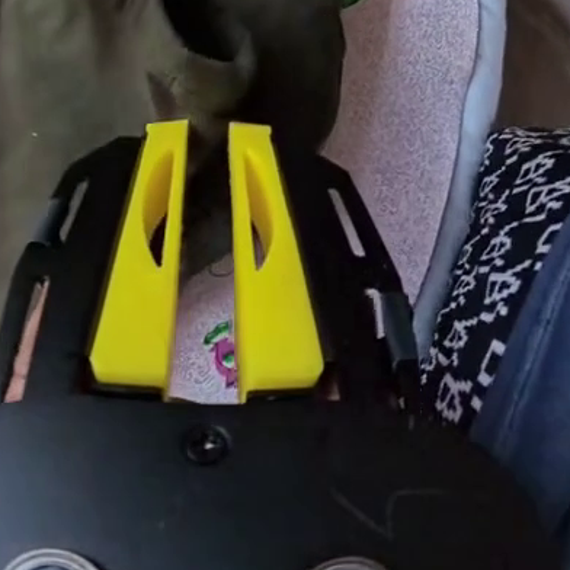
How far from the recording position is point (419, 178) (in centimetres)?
31.8

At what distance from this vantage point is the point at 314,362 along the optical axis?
0.249ft

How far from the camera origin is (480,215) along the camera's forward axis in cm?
31.4

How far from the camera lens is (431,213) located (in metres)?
0.321

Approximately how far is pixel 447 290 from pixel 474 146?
12.8 centimetres

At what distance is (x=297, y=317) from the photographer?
3.16 inches

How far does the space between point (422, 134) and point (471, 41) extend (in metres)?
0.127

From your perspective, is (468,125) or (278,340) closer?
(278,340)

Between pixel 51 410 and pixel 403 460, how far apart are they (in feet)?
0.170

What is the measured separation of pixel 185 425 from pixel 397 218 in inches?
11.04

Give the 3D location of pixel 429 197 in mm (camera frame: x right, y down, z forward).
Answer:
(118, -63, 321)

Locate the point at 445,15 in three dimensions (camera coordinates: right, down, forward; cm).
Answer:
(16.8, -23.7, 32.2)

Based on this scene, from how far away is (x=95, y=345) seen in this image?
0.068 metres

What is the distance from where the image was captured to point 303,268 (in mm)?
87

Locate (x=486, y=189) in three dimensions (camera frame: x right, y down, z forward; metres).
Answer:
(0.168, -0.066, 0.319)

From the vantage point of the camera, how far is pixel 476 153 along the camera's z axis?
1.117 feet

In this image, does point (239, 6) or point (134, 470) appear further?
point (239, 6)

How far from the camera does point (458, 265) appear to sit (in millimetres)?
328

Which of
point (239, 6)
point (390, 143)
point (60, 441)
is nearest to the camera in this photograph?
point (60, 441)

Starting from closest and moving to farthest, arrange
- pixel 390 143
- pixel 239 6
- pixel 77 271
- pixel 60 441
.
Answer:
pixel 60 441, pixel 77 271, pixel 239 6, pixel 390 143

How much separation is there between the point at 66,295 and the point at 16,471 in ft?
0.114

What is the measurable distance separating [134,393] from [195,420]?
0.048 feet
